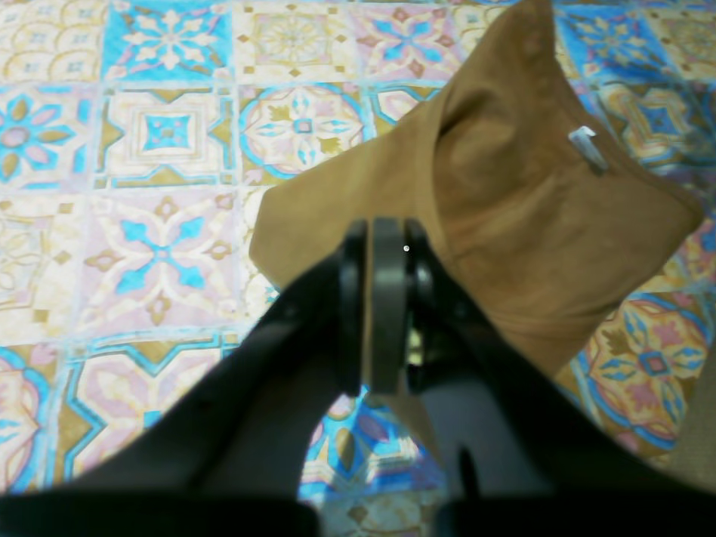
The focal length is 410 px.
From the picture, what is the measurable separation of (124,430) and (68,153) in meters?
0.180

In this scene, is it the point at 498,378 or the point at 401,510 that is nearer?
the point at 498,378

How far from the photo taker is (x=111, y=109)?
0.938 feet

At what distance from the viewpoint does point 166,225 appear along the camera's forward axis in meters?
0.247

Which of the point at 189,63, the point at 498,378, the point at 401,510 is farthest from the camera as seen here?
the point at 189,63

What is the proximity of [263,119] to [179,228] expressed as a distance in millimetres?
96

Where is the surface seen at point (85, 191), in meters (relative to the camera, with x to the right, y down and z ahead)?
(-0.163, -0.046, 0.257)

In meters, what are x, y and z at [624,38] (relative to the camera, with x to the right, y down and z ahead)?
(0.229, -0.198, 0.337)

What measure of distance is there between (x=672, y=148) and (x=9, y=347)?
42.8cm

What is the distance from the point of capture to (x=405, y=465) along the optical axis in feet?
0.624

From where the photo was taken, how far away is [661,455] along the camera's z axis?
0.194m

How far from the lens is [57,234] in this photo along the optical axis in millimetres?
243

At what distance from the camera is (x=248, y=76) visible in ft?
0.993

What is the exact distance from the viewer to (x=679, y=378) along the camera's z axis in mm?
211

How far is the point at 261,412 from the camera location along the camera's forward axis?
6.5cm

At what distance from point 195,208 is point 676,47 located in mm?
409

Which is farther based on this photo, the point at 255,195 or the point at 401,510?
the point at 255,195

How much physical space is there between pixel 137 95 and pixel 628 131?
0.351 metres

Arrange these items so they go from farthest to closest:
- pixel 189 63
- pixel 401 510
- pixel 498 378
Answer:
1. pixel 189 63
2. pixel 401 510
3. pixel 498 378

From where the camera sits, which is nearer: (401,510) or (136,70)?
(401,510)

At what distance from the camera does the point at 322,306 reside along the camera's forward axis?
0.283 ft

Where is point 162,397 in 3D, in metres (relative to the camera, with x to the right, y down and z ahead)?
(-0.094, 0.063, 0.204)

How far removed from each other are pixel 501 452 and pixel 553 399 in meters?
0.012
